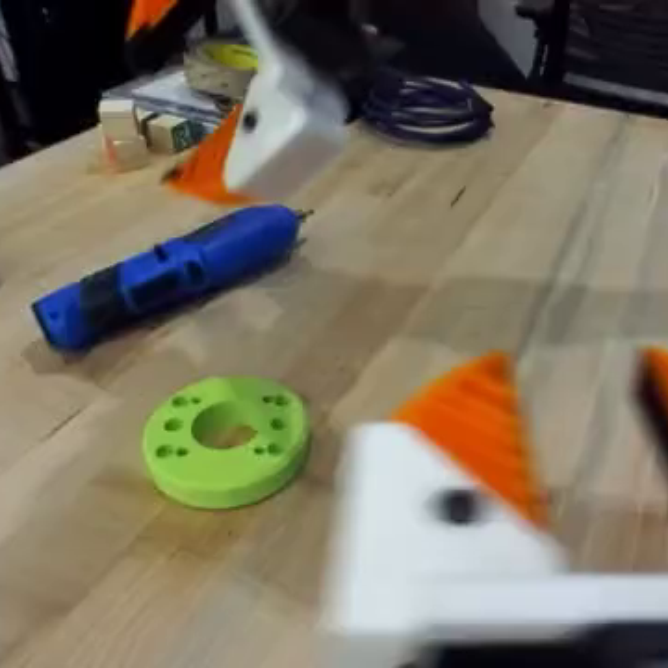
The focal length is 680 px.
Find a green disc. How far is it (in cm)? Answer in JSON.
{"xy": [225, 436], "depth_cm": 38.7}
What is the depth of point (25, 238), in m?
0.554
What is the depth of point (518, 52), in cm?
214.1
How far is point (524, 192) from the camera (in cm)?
67.2
